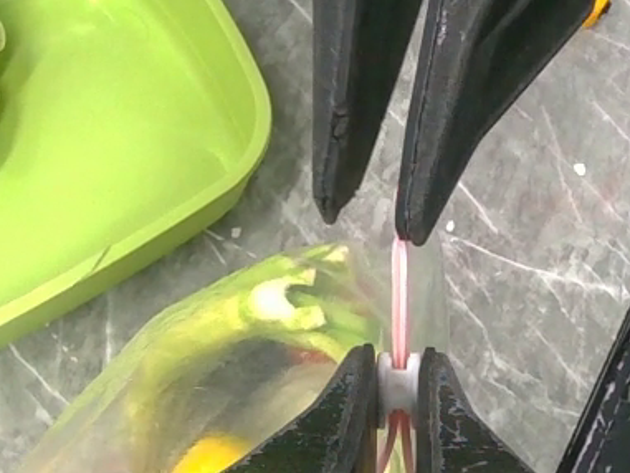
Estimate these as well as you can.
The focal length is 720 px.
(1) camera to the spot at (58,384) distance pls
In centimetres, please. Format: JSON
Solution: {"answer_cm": 45.6}
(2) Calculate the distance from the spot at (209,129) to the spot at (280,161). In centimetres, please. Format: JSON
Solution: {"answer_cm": 5.3}
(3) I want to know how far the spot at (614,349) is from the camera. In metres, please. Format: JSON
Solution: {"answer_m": 0.448}
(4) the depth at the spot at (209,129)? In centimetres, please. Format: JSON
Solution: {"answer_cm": 51.4}
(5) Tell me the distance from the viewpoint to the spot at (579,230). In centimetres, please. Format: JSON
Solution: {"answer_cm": 47.9}
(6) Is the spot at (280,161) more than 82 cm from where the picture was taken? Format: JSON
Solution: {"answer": false}
